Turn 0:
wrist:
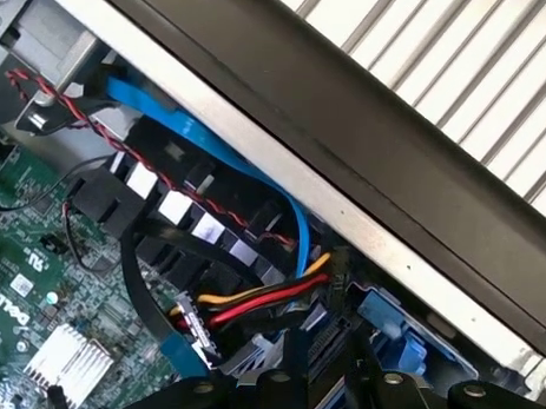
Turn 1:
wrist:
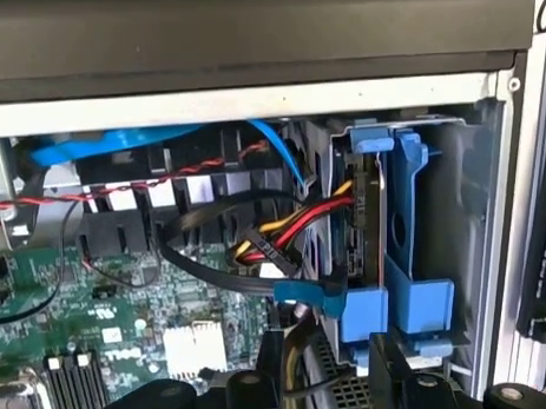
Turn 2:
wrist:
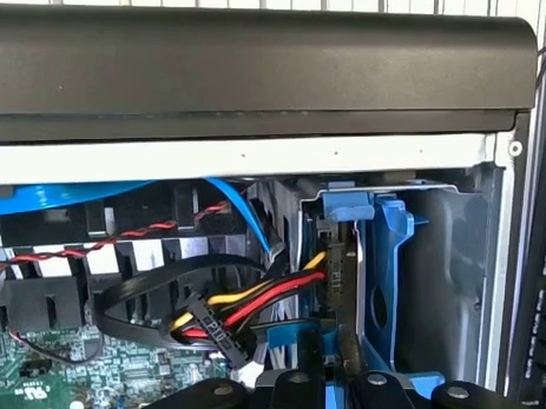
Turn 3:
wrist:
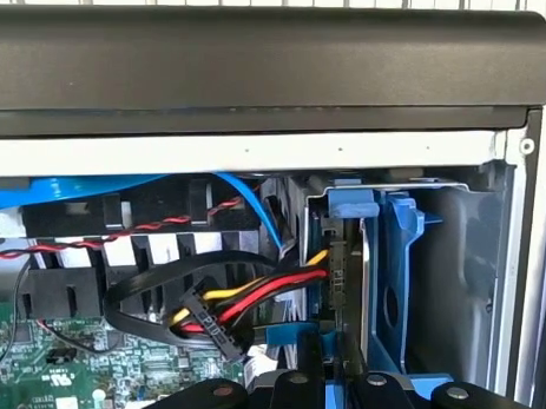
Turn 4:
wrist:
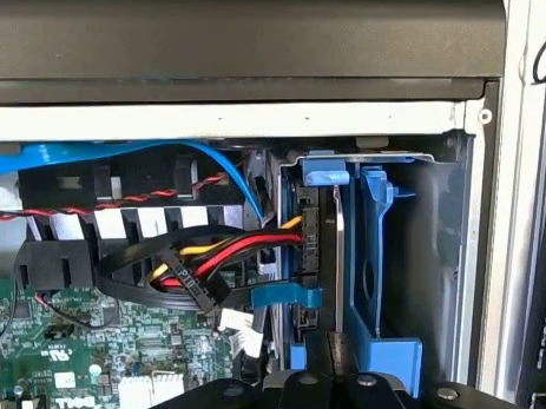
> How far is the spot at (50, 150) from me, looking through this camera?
Looks like 0.158 m.
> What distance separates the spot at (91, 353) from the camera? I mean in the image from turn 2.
It's roughly 0.300 m from the lens.
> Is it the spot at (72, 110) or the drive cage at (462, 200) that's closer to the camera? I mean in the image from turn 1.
It looks like the spot at (72, 110) is nearer.
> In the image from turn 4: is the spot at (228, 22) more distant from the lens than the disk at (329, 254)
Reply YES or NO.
NO
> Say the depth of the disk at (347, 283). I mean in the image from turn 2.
Estimated at 0.170 m.
